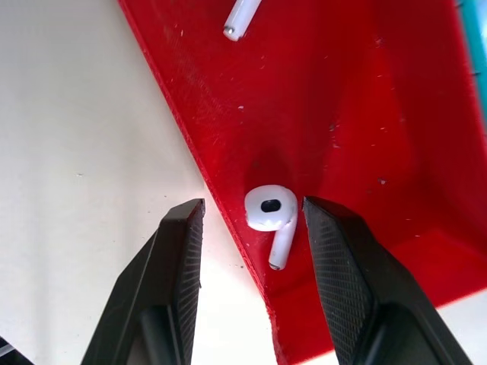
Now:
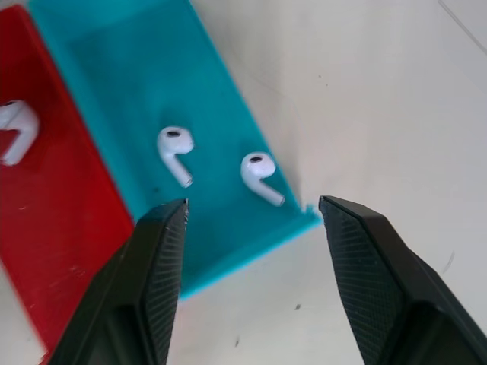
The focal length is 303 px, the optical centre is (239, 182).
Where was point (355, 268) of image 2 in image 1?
on the gripper
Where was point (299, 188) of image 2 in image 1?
out of view
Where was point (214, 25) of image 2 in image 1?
out of view
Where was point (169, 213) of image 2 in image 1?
on the gripper
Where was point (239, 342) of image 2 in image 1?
out of view
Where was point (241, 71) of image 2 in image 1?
out of view
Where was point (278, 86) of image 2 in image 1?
out of view
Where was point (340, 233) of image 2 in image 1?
on the gripper
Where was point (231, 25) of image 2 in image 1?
out of view
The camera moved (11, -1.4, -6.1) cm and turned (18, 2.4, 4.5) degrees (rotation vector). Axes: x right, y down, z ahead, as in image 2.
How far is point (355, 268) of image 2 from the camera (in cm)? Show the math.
Same point in image 1: it moves with the camera, so can't triangulate
Depth ≈ 7.6 cm
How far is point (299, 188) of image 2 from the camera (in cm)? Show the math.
Same point in image 1: out of view, so can't triangulate
Depth ≈ 17.7 cm
